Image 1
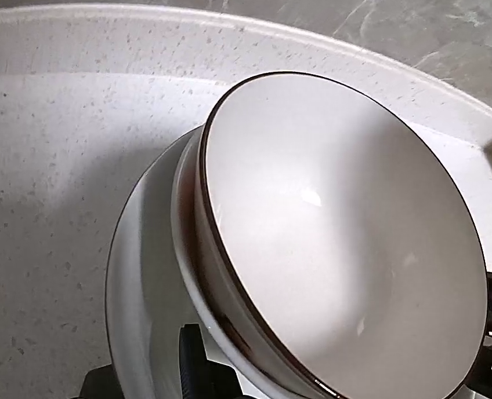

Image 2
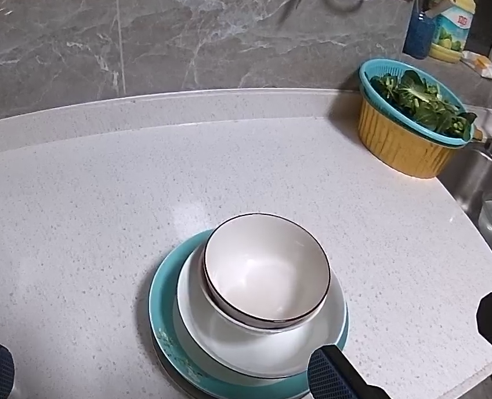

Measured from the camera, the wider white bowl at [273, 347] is 29.8cm away.
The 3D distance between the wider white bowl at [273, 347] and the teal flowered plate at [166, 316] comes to 10.4cm.
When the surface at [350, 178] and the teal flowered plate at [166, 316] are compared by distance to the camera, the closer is the teal flowered plate at [166, 316].
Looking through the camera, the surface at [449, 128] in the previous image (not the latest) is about 41.1cm away.
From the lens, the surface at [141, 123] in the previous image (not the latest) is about 25.5cm away.
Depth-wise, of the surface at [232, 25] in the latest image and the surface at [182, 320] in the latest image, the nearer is the surface at [182, 320] in the latest image.
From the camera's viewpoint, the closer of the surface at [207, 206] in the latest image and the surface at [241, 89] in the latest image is the surface at [207, 206] in the latest image.
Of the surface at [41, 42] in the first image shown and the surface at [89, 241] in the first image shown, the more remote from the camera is the surface at [41, 42] in the first image shown.
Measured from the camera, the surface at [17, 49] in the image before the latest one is 22.6cm away.
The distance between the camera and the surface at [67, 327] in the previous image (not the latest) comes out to 16.4cm.
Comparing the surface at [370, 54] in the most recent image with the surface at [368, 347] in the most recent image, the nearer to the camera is the surface at [368, 347] in the most recent image.
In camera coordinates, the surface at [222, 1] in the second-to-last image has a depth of 25.6cm.
